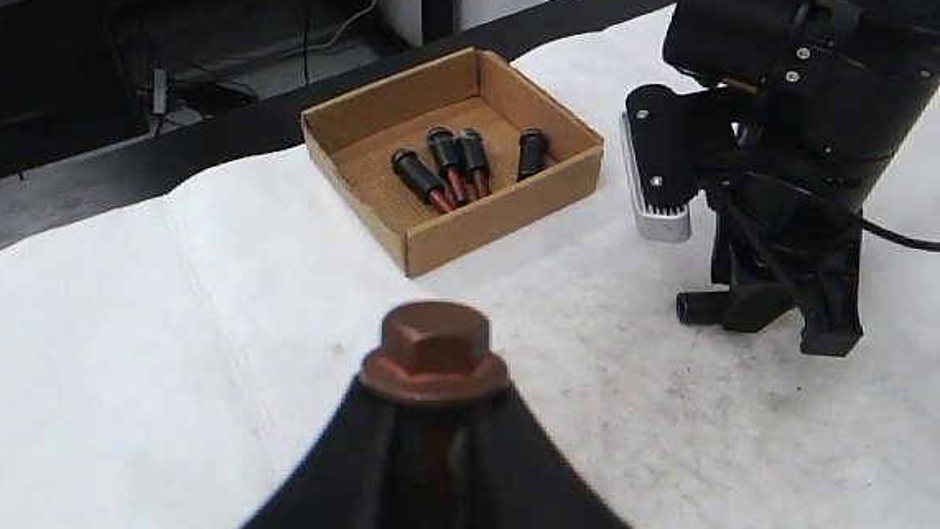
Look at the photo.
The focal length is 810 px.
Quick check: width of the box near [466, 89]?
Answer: Just about 0.166 m.
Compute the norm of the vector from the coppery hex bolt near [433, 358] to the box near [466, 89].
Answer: Looks like 0.547 m.
